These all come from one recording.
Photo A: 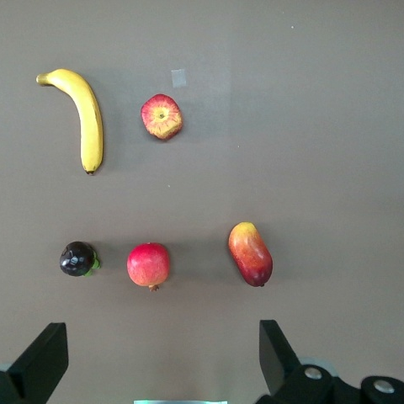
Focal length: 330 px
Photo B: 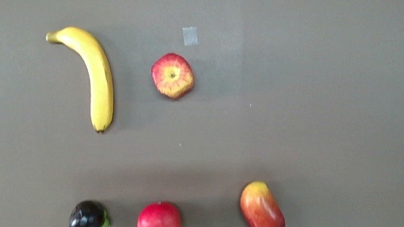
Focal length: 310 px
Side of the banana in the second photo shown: left.
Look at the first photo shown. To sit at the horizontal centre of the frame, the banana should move right.
